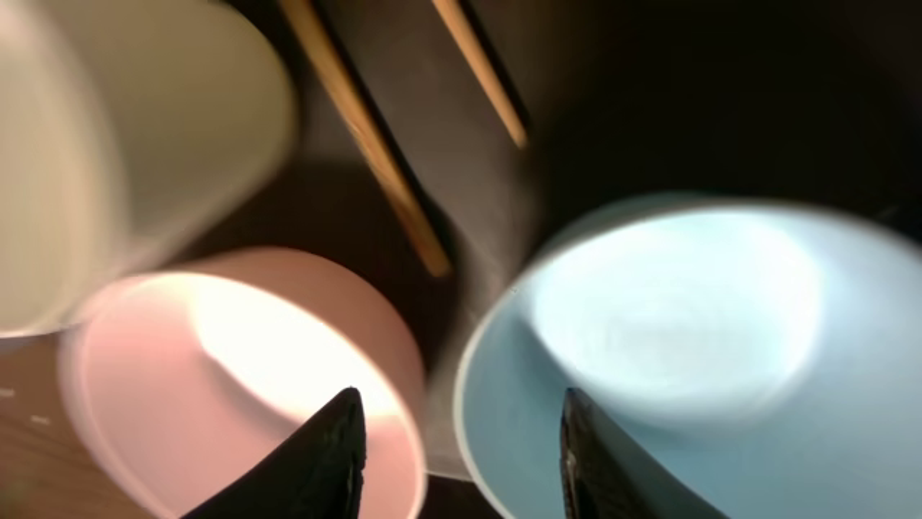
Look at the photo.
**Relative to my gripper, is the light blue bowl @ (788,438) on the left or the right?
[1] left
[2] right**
2

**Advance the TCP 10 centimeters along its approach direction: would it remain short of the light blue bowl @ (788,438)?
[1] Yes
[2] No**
2

